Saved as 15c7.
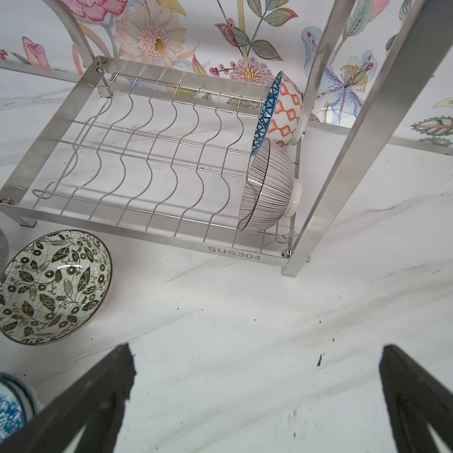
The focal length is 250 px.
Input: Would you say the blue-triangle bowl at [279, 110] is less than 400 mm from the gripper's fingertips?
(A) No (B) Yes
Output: B
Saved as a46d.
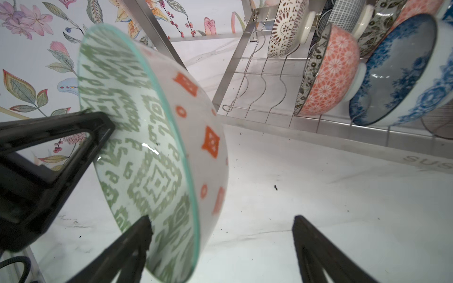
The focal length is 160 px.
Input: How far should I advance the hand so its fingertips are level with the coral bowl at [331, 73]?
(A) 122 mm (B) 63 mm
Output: A
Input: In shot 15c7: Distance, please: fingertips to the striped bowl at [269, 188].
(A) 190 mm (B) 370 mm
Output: A
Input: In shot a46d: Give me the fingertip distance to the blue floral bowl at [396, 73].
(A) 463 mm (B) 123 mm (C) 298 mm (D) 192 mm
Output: C
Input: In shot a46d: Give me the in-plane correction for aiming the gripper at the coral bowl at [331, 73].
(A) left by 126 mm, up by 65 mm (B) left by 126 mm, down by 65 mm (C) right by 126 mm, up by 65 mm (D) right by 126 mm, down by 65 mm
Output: C
